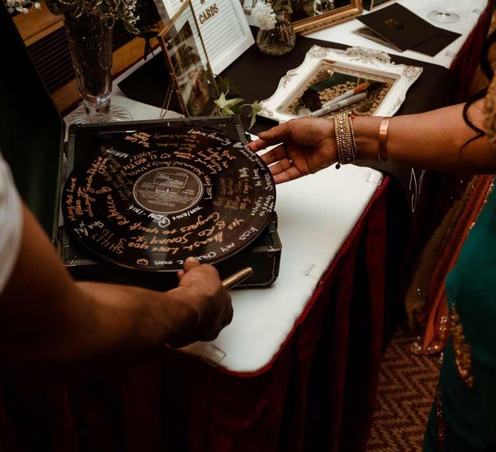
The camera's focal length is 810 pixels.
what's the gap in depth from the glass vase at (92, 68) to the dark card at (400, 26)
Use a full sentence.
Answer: The depth of the dark card at (400, 26) minus the depth of the glass vase at (92, 68) comes out to 402 mm.
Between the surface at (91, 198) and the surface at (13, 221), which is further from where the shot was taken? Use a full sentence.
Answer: Between the surface at (13, 221) and the surface at (91, 198), the object deeper in the scene is the surface at (91, 198).
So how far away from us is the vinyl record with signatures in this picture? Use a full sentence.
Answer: The depth of the vinyl record with signatures is 1133 mm.
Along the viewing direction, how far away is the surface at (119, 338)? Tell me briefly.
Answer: The depth of the surface at (119, 338) is 871 mm.
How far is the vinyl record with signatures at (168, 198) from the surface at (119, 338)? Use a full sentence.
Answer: The actual distance between the vinyl record with signatures at (168, 198) and the surface at (119, 338) is close to 307 mm.
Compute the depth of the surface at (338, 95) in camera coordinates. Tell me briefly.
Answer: The surface at (338, 95) is at a depth of 1486 mm.
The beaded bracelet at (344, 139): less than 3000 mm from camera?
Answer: Yes.
